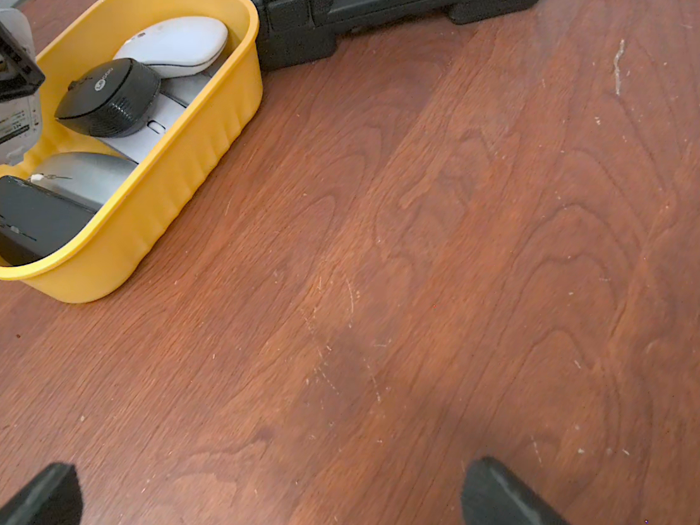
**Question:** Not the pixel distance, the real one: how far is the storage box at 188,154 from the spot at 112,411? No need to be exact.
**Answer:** Around 154 millimeters

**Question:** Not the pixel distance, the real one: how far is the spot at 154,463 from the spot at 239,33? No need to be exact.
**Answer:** Around 278 millimeters

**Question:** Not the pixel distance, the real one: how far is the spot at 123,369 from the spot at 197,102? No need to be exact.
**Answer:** Around 159 millimeters

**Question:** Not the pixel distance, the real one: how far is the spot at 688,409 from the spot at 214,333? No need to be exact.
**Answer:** Around 234 millimeters

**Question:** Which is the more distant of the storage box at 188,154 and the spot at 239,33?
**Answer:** The spot at 239,33

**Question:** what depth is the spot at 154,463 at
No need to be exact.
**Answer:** Around 215 millimeters

